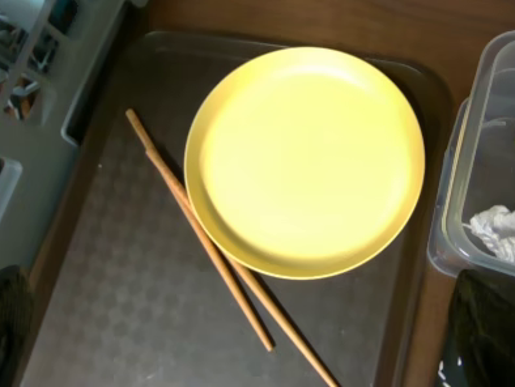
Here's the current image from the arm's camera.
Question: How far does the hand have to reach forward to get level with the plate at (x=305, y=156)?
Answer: Moving straight along its axis, the tool tip reaches the level of the plate at (x=305, y=156) after 24.3 centimetres.

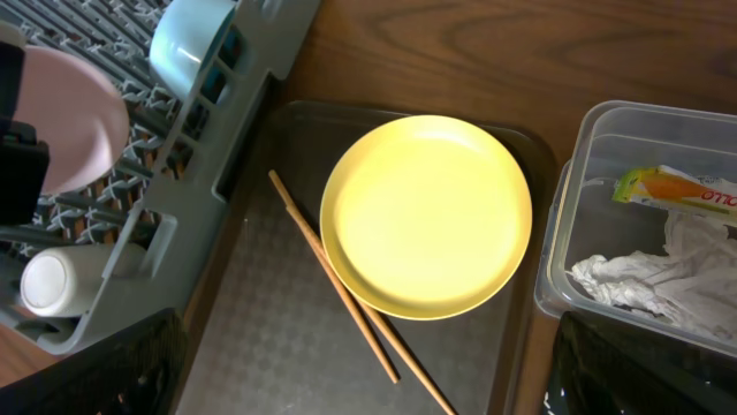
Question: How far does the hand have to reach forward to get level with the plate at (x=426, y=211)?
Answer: Moving straight along its axis, the tool tip reaches the level of the plate at (x=426, y=211) after 24.3 centimetres.

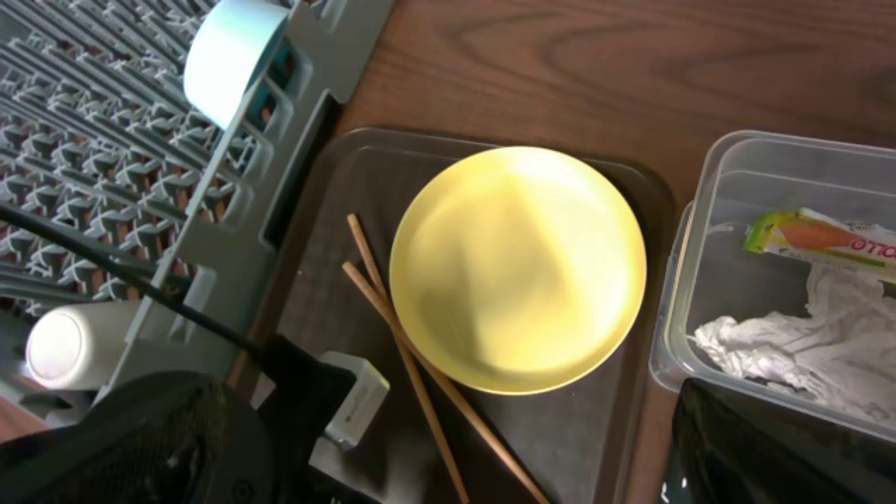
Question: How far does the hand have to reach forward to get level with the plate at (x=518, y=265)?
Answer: Moving straight along its axis, the tool tip reaches the level of the plate at (x=518, y=265) after 24.0 centimetres.

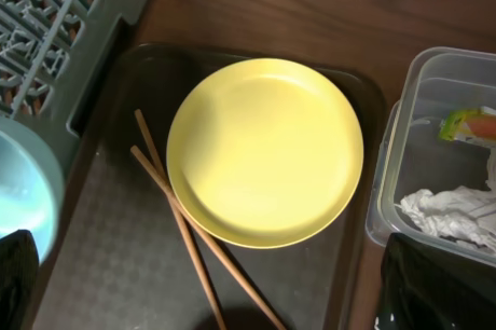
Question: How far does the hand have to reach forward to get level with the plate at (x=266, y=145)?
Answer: Moving straight along its axis, the tool tip reaches the level of the plate at (x=266, y=145) after 24.3 centimetres.

